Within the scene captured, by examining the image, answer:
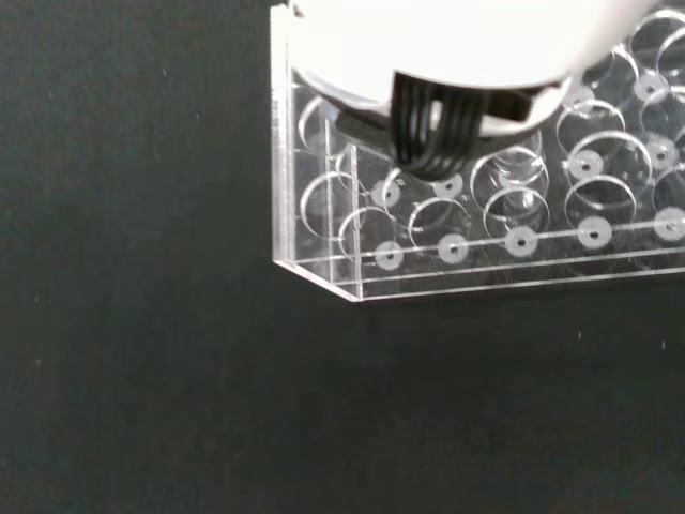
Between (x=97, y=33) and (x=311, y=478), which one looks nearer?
(x=311, y=478)

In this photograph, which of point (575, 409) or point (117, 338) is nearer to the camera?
point (575, 409)

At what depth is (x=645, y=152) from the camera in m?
0.224

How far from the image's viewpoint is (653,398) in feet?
0.693

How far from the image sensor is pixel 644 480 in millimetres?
207

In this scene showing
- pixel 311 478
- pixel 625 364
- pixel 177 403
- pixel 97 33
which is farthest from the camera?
pixel 97 33

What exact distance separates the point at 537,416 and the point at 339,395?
70mm

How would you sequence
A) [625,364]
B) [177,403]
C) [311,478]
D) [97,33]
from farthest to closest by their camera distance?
[97,33]
[177,403]
[311,478]
[625,364]

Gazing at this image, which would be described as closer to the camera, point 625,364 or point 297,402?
point 625,364

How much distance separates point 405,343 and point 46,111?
0.203 meters

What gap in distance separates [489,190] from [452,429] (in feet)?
0.282

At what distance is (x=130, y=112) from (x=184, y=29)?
45mm

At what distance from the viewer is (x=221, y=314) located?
262mm

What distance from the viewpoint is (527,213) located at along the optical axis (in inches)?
9.09

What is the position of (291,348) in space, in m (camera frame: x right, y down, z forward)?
(-0.021, 0.035, 0.250)

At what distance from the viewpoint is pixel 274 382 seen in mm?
250

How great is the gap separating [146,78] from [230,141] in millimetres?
55

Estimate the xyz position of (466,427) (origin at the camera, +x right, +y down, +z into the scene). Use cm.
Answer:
(4.1, 5.9, 22.6)

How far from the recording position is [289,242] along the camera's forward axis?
7.15 inches

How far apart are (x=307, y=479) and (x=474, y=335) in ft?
0.262

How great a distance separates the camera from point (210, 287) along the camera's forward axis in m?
0.266

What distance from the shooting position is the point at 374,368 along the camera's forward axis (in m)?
0.239

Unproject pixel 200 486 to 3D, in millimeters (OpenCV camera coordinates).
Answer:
(-55, 87, 250)
